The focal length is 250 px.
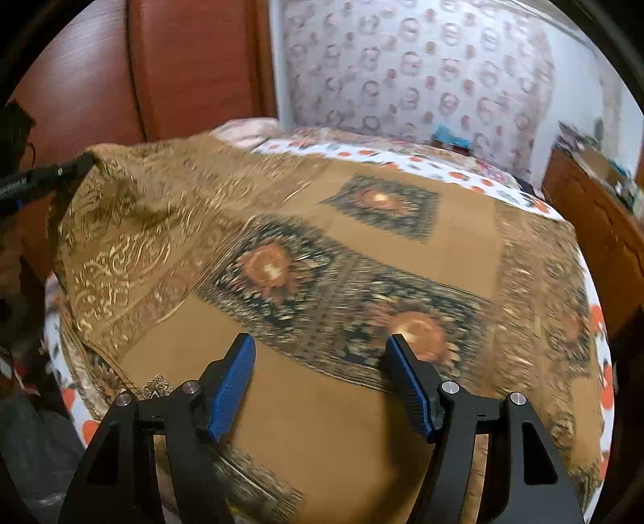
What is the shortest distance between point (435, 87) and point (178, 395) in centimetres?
201.4

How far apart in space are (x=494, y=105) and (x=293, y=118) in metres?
1.621

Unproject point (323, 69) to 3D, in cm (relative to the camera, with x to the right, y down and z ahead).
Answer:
(0.7, -157.9, 150.4)

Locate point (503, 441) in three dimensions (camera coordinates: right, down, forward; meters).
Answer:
(0.052, 0.048, 0.047)

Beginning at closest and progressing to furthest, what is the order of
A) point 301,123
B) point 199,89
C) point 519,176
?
point 199,89
point 519,176
point 301,123

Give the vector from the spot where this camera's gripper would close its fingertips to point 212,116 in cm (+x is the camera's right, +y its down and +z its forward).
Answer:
(-47.3, -70.5, 73.4)

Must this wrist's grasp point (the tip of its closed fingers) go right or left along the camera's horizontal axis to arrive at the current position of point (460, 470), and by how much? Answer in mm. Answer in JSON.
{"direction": "right", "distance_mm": 31}

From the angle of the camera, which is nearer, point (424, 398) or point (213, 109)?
point (424, 398)

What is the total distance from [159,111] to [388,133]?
1.588 m

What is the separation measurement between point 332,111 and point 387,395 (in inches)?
82.72

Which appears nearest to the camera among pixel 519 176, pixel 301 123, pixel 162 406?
pixel 162 406

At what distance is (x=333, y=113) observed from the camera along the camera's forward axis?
1.732m

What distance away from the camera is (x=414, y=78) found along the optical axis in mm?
1324

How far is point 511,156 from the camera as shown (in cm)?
135.1

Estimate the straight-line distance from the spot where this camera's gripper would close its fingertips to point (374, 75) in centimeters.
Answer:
200.0

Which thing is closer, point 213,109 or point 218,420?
point 218,420

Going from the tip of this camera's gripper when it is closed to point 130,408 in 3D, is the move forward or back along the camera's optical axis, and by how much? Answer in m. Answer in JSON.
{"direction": "back", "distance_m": 0.076}

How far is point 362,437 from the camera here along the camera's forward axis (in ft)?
0.305

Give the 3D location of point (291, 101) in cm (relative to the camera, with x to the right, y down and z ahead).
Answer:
(-26.1, -143.5, 177.3)

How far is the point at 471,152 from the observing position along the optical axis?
149.6 cm

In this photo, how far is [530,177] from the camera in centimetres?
135.7

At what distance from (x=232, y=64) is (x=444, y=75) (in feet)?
4.549

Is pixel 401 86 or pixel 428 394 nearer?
pixel 428 394

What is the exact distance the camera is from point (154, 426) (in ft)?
0.180

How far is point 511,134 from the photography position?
125.1 cm

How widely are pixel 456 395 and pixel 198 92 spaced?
1.147 m

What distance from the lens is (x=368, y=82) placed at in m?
1.472
